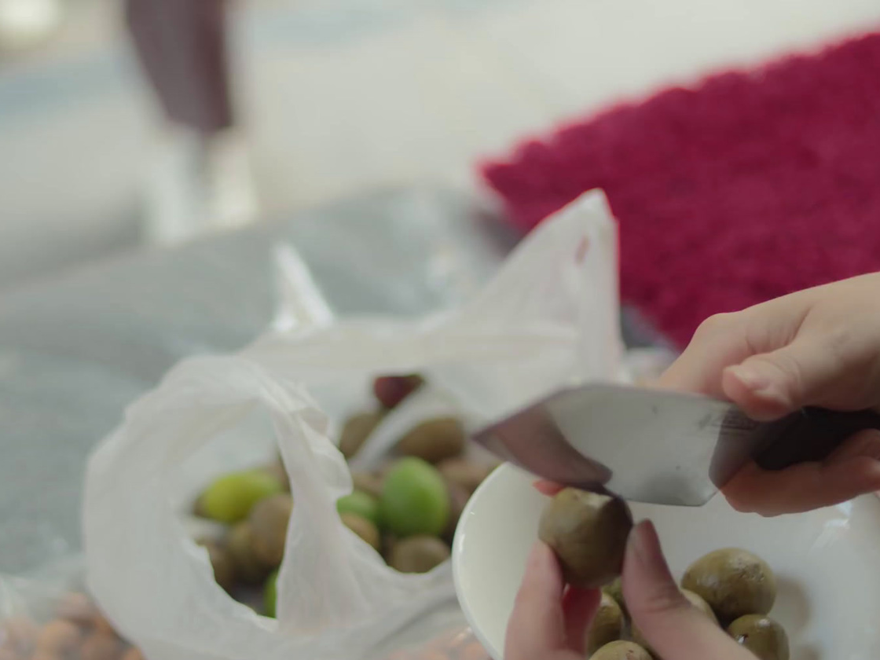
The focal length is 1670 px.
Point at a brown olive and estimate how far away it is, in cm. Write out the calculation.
Location: (587, 536)
Opposite edges: (570, 488), (603, 584)
Size in pixels = sqrt((603 - 570)^2 + (584 - 488)^2) = 102 px
Real size ≈ 4.3 cm
Distance = focal length * real size / size in pixels = 1670 * 4.3 / 102 = 70.4 cm
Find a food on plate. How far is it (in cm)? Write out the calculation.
Location: (732, 584)
Opposite edges: (685, 571), (775, 595)
Size in pixels = sqrt((775 - 685)^2 + (595 - 571)^2) = 93 px
Real size ≈ 4.1 cm
Distance = focal length * real size / size in pixels = 1670 * 4.1 / 93 = 73.6 cm
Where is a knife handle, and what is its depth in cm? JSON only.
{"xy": [837, 429], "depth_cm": 66.5}
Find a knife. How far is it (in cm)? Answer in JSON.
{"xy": [676, 440], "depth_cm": 62.5}
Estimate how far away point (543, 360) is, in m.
0.947
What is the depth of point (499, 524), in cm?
77.7
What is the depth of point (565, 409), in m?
0.604
